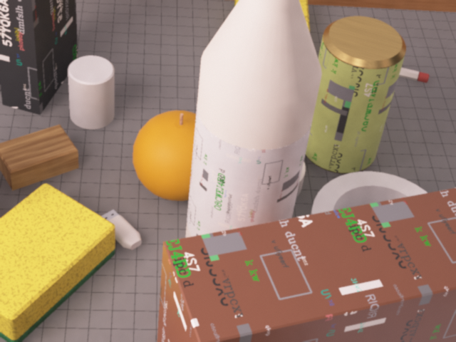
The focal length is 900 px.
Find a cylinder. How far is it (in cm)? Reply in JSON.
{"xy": [91, 92], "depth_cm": 74.6}
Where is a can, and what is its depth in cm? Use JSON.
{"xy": [354, 92], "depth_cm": 69.9}
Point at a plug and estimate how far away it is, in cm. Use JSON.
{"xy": [123, 231], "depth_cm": 68.5}
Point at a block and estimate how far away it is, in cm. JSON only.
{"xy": [37, 157], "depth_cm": 71.5}
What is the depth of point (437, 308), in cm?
42.4
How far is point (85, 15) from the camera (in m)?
0.894
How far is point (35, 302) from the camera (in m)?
0.608
